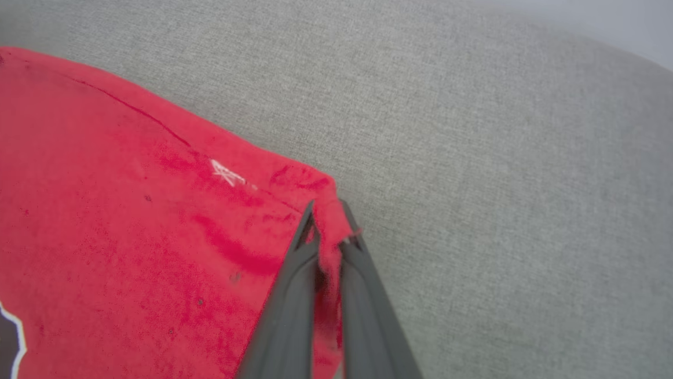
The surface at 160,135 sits 160 millimetres from the camera.
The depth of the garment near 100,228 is 146 millimetres.
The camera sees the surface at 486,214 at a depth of 170 millimetres.
